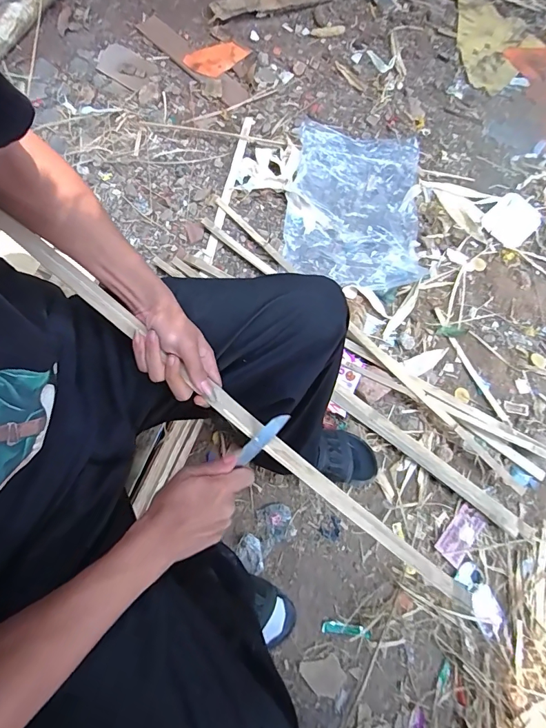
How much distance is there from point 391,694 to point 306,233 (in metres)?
0.990

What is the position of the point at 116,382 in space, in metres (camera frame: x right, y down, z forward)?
(-0.177, 0.020, 0.438)

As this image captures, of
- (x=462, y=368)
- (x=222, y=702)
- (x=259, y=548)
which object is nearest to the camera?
(x=222, y=702)

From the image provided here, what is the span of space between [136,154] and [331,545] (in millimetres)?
1127

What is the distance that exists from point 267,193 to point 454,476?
0.830m

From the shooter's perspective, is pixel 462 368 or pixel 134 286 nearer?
pixel 134 286

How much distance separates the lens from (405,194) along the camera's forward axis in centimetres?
111.3

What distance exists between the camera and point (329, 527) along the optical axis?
0.865 m

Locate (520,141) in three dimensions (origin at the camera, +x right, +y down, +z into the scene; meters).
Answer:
(0.749, -0.682, 1.206)

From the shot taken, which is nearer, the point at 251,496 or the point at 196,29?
the point at 251,496

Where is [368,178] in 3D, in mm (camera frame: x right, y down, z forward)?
(273, -541, 1126)

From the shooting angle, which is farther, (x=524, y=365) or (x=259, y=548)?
(x=524, y=365)

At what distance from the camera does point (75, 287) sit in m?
0.401

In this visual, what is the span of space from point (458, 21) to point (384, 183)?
79.1cm

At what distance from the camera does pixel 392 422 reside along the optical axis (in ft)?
3.092

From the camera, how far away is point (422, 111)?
1.231 meters

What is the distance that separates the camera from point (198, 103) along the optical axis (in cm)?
115.3

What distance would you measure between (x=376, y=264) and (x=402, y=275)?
7.0 centimetres

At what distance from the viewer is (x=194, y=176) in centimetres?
107.8

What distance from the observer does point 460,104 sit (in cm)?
124.5

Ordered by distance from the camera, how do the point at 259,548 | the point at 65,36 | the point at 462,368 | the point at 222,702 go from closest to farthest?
the point at 222,702 < the point at 259,548 < the point at 462,368 < the point at 65,36

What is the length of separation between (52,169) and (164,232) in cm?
66.7

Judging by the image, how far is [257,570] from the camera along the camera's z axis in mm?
824
